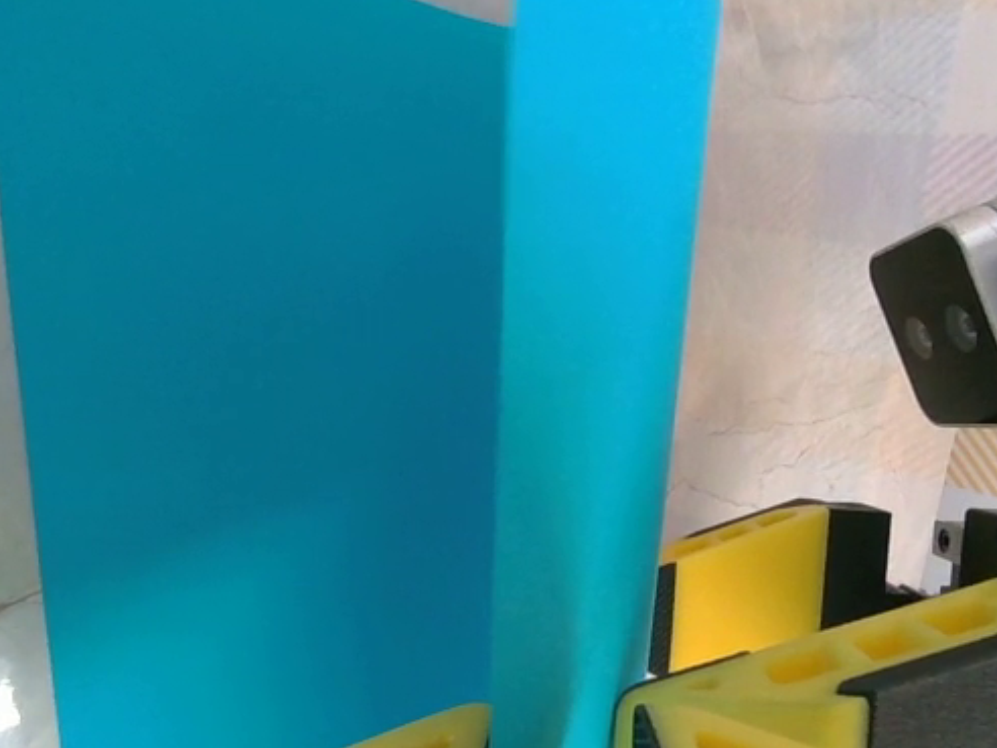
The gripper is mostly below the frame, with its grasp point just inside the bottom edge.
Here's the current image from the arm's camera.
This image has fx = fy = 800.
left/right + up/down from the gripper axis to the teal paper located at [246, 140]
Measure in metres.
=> Left 0.042 metres; up 0.062 metres.
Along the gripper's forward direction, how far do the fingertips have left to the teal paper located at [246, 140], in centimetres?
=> 4.2 centimetres.
